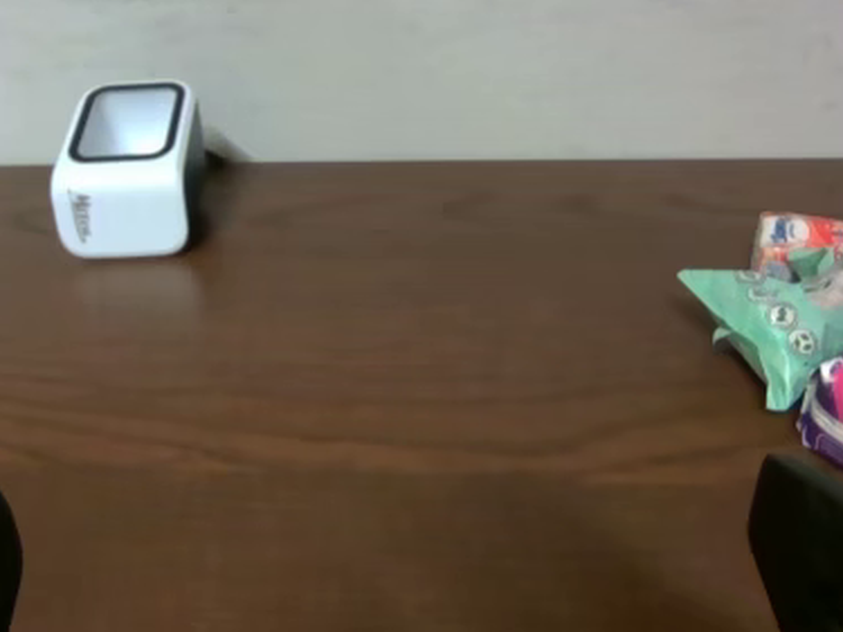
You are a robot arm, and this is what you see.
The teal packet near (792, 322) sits 32 cm from the gripper's fingertips.
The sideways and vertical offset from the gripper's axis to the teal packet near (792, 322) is 20 cm to the right and 9 cm down.
